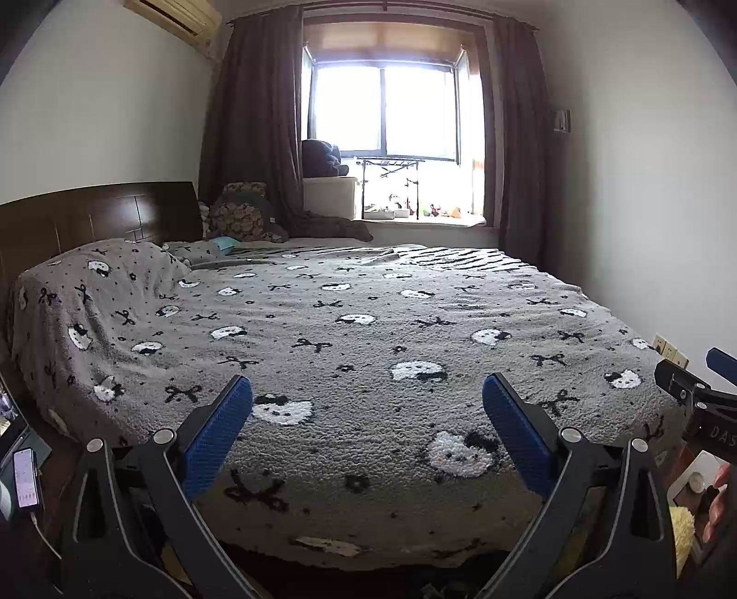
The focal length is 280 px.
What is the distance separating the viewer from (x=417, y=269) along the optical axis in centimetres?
108.1

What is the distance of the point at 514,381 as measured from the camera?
0.423 m

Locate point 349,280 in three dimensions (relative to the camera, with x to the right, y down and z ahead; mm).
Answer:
(-68, -52, 955)

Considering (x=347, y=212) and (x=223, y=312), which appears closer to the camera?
(x=223, y=312)

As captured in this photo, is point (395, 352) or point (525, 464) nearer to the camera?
point (525, 464)

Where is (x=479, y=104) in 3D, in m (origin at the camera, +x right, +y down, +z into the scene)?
(0.851, -1.485, 1.715)

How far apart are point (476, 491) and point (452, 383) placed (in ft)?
0.656

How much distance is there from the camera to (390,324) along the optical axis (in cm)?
65.0

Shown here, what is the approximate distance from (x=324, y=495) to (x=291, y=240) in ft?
5.539

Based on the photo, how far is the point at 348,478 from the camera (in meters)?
0.280

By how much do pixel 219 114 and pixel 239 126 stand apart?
0.796ft

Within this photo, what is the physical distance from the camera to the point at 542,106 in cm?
146.3

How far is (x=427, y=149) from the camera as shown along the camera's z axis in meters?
2.389

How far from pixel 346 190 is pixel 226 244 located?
0.898 m

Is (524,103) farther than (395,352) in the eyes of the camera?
Yes

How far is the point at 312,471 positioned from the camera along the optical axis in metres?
0.285

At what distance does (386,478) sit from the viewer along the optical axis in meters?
0.278

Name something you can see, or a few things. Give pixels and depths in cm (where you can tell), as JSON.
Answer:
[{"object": "dark headboard", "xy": [93, 217]}, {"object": "white box", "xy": [329, 195], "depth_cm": 187.7}, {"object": "bed", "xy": [368, 322], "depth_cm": 66.5}, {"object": "window", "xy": [386, 110]}, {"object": "phone", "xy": [26, 477]}]
